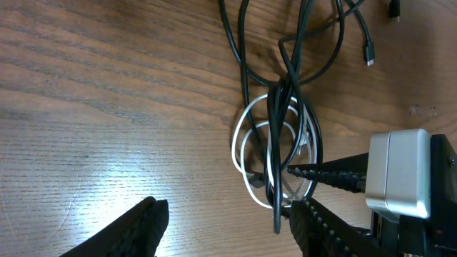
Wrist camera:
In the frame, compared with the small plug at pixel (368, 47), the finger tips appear lower.
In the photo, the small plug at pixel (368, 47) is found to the right of the gripper.
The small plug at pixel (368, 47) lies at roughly 275 millimeters from the camera.
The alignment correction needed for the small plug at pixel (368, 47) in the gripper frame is 166 millimeters right and 39 millimeters up.
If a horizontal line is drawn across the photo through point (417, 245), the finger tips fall above it.
